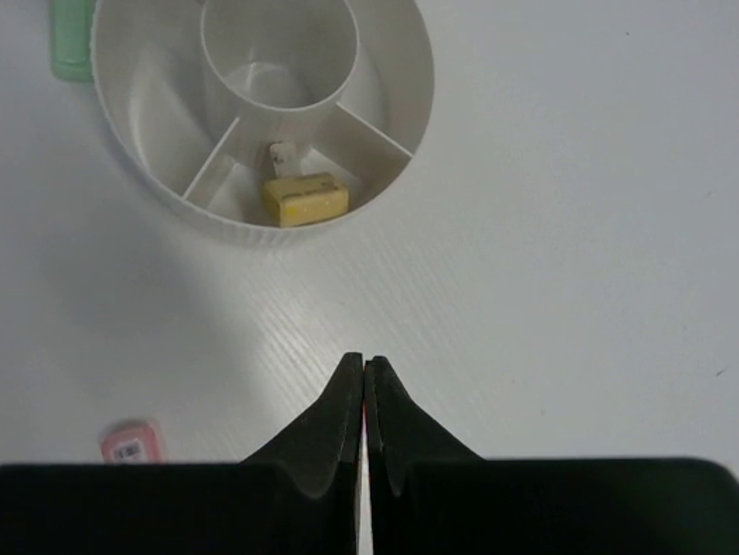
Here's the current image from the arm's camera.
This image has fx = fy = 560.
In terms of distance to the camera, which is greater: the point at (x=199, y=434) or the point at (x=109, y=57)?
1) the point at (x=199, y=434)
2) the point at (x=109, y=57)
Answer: 1
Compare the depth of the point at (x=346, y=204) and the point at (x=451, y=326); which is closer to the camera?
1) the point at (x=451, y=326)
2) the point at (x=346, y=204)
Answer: 2
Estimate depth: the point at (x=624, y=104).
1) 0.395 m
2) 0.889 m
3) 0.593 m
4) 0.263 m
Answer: 1
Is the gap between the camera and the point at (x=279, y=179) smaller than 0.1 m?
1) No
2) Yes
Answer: 1
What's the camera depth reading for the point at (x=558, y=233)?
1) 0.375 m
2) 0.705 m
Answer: 1
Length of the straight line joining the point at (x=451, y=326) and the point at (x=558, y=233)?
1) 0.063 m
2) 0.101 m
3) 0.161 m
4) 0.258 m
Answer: 2
